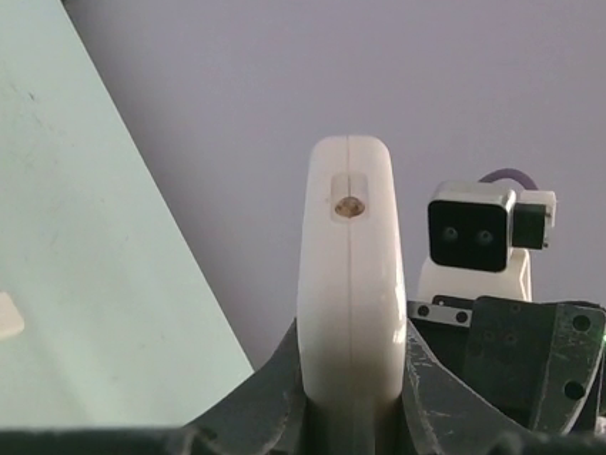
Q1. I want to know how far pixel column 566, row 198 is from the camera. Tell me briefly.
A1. Estimated at 28.3 inches.

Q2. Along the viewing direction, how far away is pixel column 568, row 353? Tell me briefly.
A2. Somewhere near 9.0 inches.

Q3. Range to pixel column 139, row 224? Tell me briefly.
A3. About 27.3 inches from the camera.

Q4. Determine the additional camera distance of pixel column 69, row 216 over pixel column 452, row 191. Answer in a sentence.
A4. It's 11.5 inches deeper.

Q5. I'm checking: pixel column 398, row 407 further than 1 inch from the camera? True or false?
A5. True

